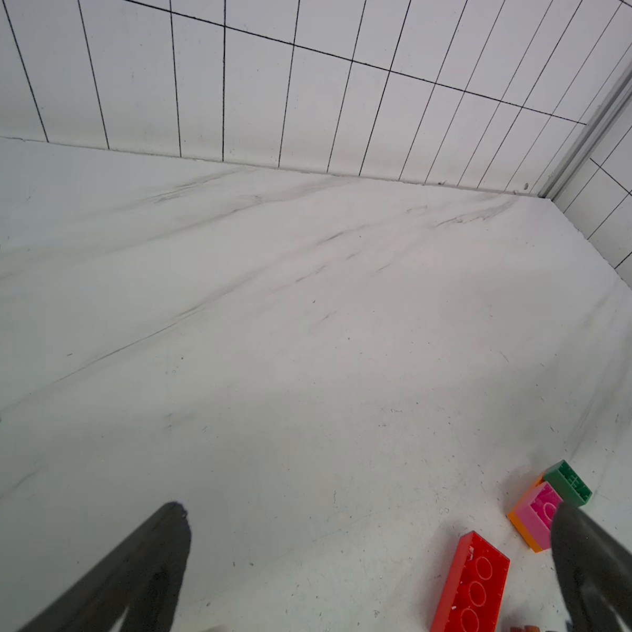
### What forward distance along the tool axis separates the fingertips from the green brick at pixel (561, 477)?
about 5.7 inches

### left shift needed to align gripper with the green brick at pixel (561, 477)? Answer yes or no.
no

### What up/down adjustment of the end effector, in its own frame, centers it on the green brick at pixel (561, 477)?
6.1 inches down

